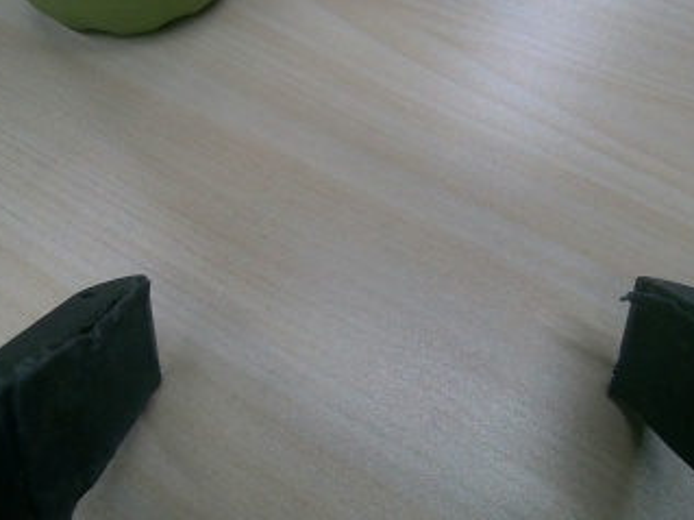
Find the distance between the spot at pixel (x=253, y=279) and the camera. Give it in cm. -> 10.9 centimeters.
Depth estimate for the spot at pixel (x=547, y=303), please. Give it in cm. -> 10.7 centimeters.
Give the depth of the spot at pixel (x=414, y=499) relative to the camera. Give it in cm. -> 9.0 centimeters.
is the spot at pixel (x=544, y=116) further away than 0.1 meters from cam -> Yes.
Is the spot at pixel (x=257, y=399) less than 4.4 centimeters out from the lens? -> No.
